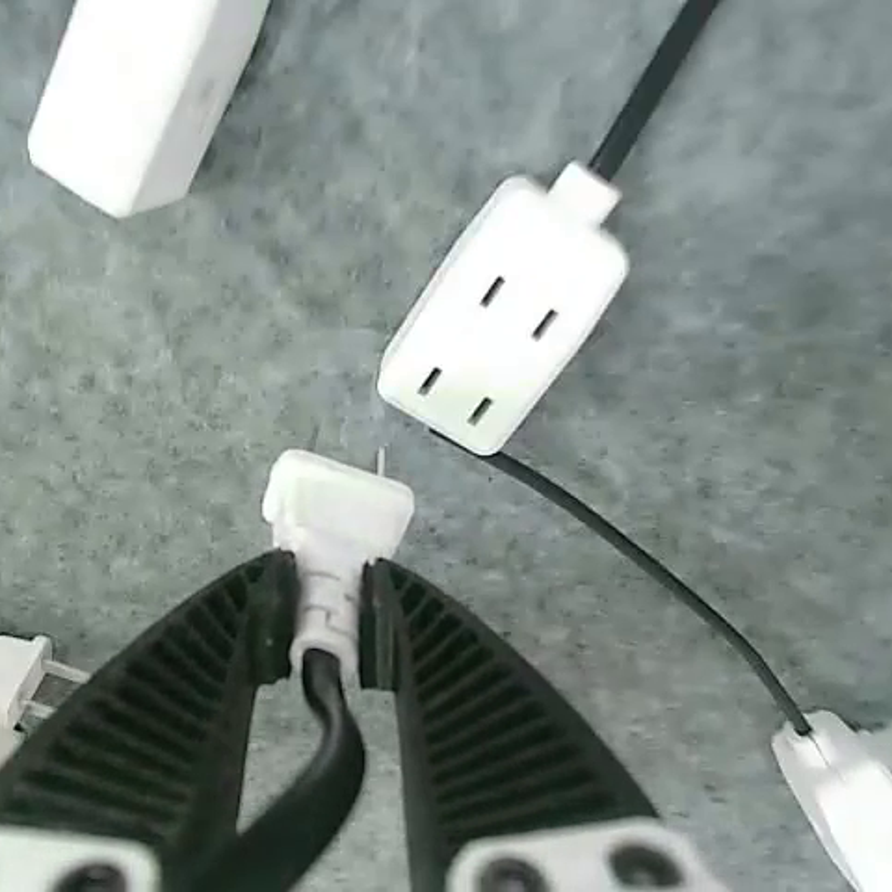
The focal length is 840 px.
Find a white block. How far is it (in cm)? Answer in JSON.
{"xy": [149, 86], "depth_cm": 14.5}
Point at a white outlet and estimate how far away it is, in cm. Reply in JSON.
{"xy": [502, 318], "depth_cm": 16.8}
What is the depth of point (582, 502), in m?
0.203
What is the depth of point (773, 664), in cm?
22.7
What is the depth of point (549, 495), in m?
0.200
